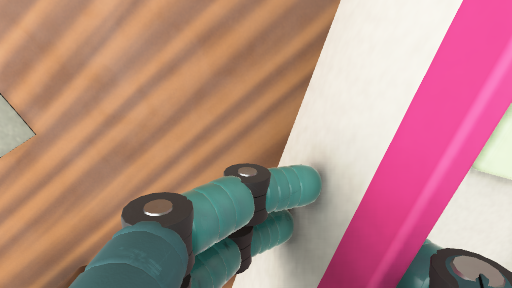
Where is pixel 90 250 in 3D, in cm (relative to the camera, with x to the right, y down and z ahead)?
(-15.3, 9.9, 27.5)

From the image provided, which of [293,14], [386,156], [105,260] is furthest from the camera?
[293,14]

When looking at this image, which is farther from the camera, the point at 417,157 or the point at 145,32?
the point at 145,32

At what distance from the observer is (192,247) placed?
0.257 ft

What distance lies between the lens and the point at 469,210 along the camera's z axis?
195 millimetres

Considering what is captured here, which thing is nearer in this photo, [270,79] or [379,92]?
[379,92]

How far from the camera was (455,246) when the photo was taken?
0.21 metres

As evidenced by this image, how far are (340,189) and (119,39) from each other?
19.4 cm

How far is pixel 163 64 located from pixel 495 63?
203 millimetres

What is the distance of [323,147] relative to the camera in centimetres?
11.5

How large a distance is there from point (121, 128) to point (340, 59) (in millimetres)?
185

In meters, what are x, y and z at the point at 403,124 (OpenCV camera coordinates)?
(0.038, -0.005, 0.077)

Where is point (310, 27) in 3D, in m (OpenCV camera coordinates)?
(0.038, -0.082, 0.209)

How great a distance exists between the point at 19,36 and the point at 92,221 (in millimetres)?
157

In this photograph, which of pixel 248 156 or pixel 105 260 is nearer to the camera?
pixel 105 260

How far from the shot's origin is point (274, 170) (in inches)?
4.08

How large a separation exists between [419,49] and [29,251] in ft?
1.13

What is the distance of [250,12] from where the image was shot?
0.679ft

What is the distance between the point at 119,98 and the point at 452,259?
8.92 inches

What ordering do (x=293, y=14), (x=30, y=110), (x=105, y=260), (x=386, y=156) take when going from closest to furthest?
(x=105, y=260)
(x=386, y=156)
(x=293, y=14)
(x=30, y=110)

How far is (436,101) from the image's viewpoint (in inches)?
2.70

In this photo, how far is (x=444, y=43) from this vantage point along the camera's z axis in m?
0.07

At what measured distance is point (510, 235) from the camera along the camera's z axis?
212 mm
